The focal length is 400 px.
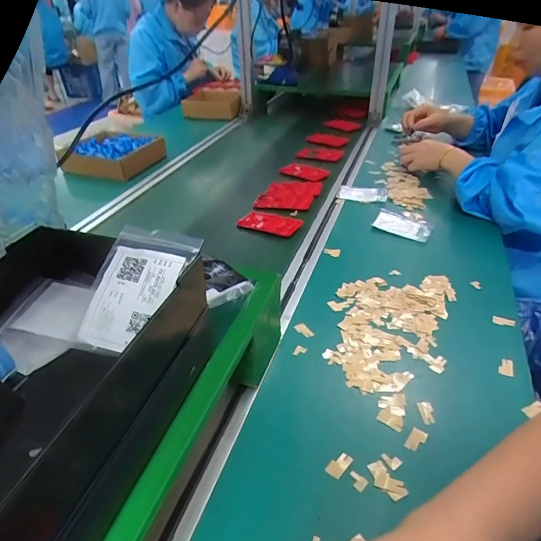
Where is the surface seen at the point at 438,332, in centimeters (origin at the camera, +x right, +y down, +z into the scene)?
(22.5, 8.3, 53.9)

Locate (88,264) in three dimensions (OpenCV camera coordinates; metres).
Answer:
(-0.166, -0.006, 0.366)

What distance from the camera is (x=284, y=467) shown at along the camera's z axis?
0.41 m

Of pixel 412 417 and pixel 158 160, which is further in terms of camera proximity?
pixel 158 160

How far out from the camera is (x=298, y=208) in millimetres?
832

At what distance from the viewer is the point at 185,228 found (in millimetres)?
1138

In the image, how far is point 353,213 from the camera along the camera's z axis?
823 mm

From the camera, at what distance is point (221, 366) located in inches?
15.08

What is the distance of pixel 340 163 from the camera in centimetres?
102.7

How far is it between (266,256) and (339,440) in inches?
30.36

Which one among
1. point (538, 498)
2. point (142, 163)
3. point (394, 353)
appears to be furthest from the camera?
point (142, 163)

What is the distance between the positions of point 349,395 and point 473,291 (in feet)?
0.95

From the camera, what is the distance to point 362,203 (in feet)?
2.80

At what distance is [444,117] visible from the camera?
1.01 metres

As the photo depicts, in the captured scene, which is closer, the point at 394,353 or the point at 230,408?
the point at 230,408

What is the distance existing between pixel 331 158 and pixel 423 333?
0.67 metres

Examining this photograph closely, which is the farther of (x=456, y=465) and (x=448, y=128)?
(x=448, y=128)

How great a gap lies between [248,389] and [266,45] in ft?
7.67

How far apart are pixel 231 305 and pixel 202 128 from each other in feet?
3.79

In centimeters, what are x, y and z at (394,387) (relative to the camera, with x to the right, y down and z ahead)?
(14.4, 13.6, 46.8)

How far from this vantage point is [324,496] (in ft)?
1.27

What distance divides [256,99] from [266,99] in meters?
0.04

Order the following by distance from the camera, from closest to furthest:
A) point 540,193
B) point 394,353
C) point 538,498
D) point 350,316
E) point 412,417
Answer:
point 538,498 < point 412,417 < point 394,353 < point 350,316 < point 540,193
